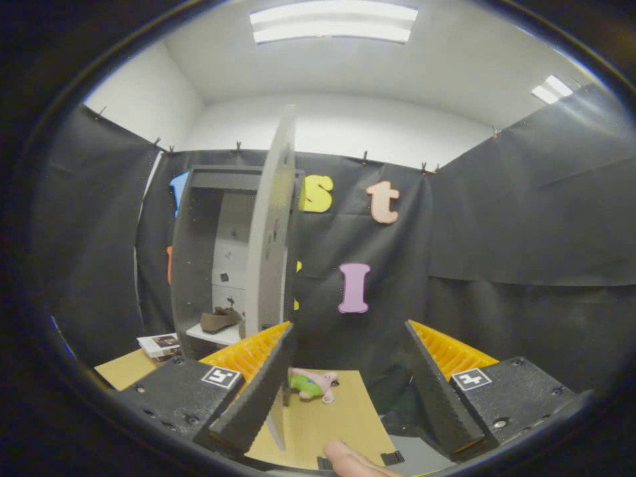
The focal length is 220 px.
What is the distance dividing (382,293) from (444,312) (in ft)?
1.210

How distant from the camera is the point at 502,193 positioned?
2.120 feet

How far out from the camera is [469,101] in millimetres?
1171

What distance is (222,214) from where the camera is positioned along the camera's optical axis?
92.4 centimetres

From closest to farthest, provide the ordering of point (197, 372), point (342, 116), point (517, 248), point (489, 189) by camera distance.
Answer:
1. point (197, 372)
2. point (517, 248)
3. point (489, 189)
4. point (342, 116)

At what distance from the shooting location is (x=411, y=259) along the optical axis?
1150mm

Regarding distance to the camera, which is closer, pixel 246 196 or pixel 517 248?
pixel 517 248

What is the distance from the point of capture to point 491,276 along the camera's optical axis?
0.669 meters

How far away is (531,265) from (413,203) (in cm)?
81.6

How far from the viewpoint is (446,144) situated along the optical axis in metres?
1.314

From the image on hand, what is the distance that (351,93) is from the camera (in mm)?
1450

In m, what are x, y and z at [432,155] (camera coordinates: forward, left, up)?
(1.296, -0.799, 0.703)

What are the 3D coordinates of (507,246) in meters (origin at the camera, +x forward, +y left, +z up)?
(0.608, -0.728, -0.025)

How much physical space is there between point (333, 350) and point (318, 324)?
0.211 m

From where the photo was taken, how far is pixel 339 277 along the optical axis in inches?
44.97

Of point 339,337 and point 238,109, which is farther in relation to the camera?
point 238,109

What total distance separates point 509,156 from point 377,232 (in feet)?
2.772

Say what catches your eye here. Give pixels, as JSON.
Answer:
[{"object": "person", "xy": [351, 460]}, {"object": "wooden tabletop", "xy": [327, 423]}]
